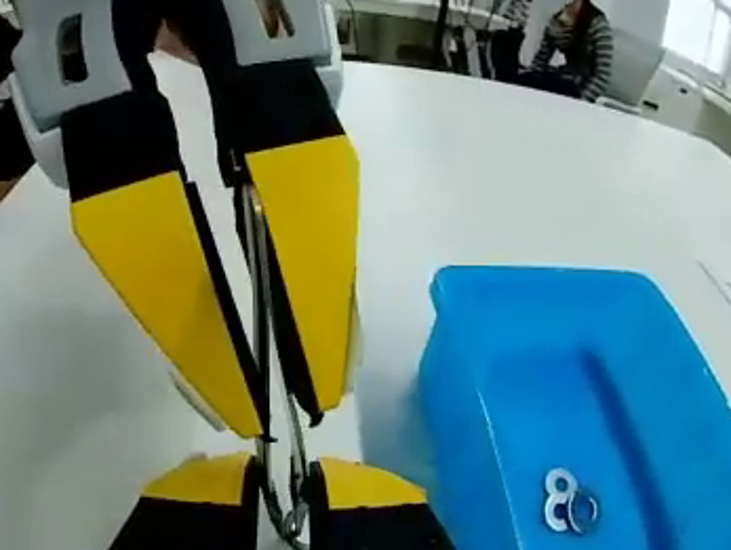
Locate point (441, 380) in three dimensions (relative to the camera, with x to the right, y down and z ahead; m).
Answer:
(0.029, 0.039, 0.162)

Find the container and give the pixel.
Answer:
(666,399)

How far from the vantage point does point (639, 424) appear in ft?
0.582

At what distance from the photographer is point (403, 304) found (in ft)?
0.754

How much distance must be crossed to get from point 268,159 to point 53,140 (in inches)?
1.77

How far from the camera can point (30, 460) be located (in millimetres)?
124

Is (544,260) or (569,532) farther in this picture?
(544,260)

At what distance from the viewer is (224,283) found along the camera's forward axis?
7.2 centimetres

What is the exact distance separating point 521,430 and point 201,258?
16.0cm

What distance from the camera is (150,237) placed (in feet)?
0.216

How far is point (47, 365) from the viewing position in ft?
0.517

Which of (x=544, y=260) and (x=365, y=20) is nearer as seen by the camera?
(x=544, y=260)

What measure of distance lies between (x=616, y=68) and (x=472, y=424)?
7.215 feet

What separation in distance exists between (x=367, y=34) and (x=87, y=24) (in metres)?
3.186

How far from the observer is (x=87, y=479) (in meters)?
0.127

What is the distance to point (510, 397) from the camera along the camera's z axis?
0.190 m

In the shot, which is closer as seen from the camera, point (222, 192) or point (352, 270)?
point (352, 270)

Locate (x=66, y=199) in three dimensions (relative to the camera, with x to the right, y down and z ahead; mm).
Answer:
(-204, -52, 253)
